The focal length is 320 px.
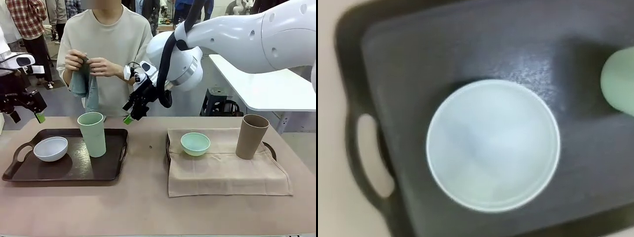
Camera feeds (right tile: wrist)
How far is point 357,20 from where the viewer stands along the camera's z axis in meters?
0.278

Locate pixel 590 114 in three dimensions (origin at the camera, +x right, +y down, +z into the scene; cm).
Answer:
(12.2, -0.5, 32.4)

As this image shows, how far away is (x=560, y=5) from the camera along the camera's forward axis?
304mm

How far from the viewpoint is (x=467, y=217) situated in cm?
32.4

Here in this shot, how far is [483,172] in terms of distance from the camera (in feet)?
0.984

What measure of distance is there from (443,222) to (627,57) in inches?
9.70

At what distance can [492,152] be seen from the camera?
0.992 feet

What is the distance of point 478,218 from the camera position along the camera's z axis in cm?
32.6

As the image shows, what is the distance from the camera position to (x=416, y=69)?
0.296 meters

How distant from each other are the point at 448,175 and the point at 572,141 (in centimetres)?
13.5

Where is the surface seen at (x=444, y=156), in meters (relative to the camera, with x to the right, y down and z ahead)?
(-0.029, 0.035, 0.292)

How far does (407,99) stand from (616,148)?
0.233 meters

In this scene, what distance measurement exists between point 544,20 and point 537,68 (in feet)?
0.163

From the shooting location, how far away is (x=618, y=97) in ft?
0.921

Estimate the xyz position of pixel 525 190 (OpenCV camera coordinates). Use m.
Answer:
(0.046, 0.068, 0.292)

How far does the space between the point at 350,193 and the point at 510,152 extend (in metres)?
0.169

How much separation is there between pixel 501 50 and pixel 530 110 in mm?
64

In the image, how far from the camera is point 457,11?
29.2 cm
